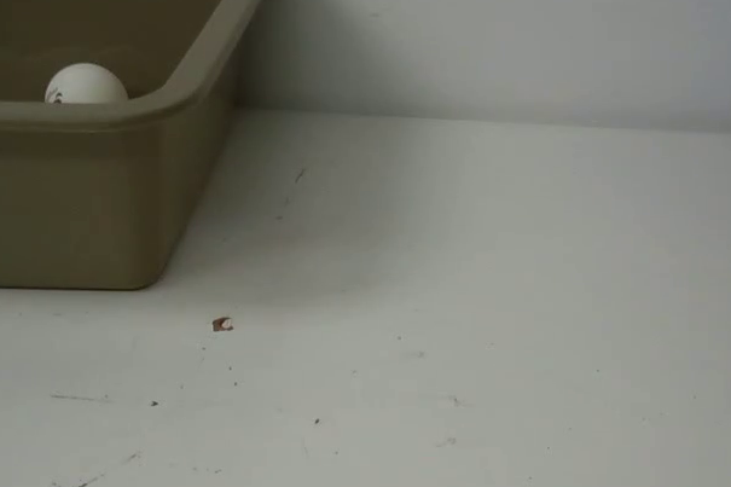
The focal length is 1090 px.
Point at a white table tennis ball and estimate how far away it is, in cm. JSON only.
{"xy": [86, 82], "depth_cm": 53.3}
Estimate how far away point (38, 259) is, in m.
0.436
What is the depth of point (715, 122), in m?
0.568
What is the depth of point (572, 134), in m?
0.566
